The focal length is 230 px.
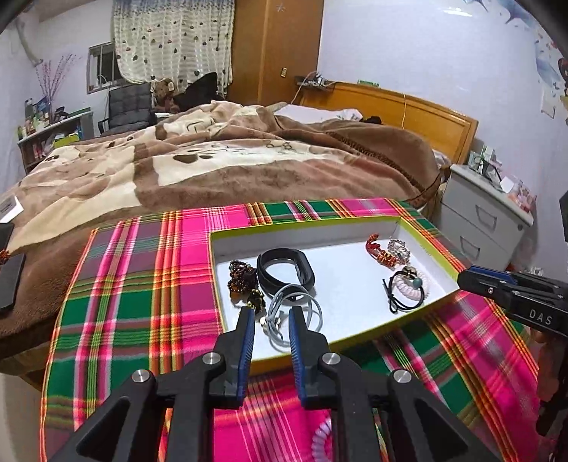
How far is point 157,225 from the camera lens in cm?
30.0

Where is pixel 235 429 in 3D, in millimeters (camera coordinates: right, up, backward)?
(-32, -135, -115)

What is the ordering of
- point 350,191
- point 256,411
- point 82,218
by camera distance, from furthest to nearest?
point 350,191 > point 82,218 > point 256,411

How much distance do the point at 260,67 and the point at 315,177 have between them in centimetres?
152.8

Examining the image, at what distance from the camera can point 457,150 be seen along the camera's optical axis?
93.7 cm

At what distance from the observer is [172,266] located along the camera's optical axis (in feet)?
0.786

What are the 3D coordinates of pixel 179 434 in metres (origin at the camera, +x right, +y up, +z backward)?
(-0.026, -0.051, -0.038)

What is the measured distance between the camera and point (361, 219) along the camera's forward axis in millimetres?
313

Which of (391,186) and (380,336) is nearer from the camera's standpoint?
(380,336)

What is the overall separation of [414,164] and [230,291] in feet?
2.791

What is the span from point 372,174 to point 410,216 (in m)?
0.408

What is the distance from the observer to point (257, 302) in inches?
7.93

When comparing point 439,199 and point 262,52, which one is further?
point 262,52

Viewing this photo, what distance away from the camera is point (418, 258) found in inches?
11.89

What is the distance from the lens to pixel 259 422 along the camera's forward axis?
12.2cm

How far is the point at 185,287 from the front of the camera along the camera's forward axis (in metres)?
0.217

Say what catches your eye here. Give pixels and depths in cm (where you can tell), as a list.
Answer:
- grey cords (271, 310)
- blurred pale coil (320, 442): 10.8 cm

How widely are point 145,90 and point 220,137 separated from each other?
63.69 inches
